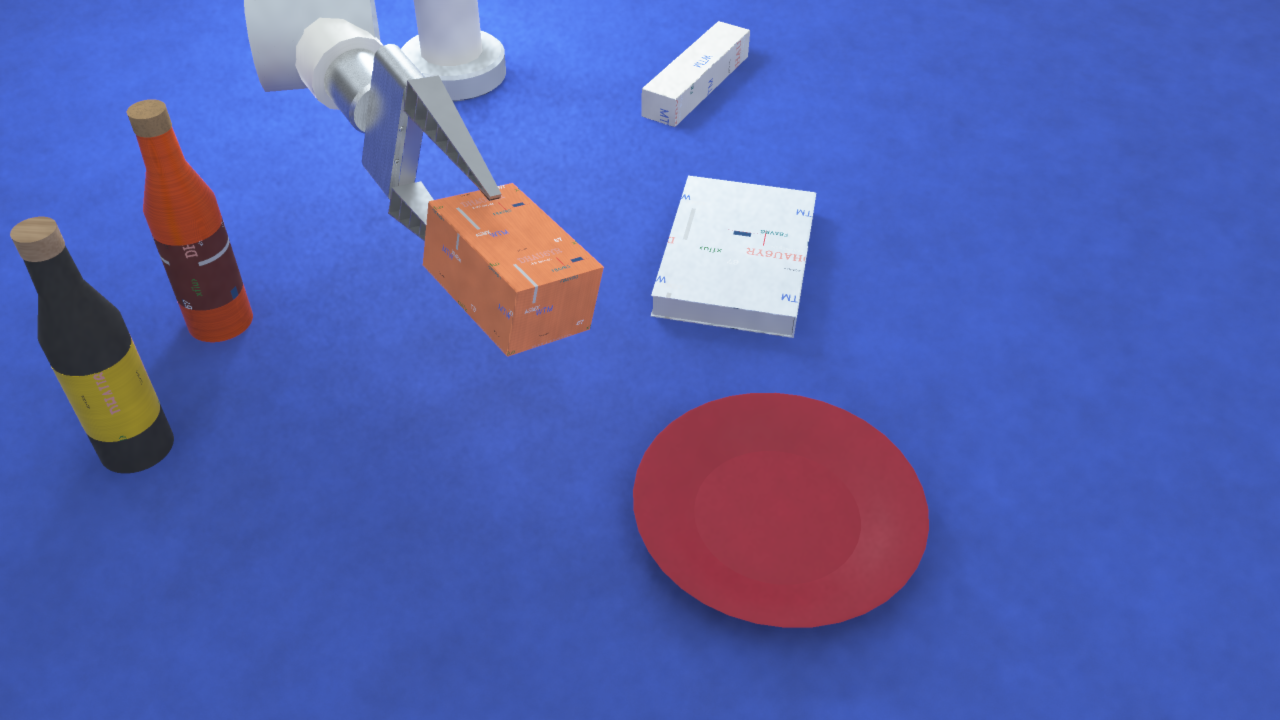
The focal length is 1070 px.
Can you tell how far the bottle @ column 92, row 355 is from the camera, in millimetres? approximately 801 mm
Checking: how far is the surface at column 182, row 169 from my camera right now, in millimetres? approximately 898 mm
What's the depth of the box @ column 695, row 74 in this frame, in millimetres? approximately 1294 mm
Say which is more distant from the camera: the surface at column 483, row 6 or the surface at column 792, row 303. the surface at column 483, row 6
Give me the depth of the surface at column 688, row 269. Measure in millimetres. approximately 1048 mm
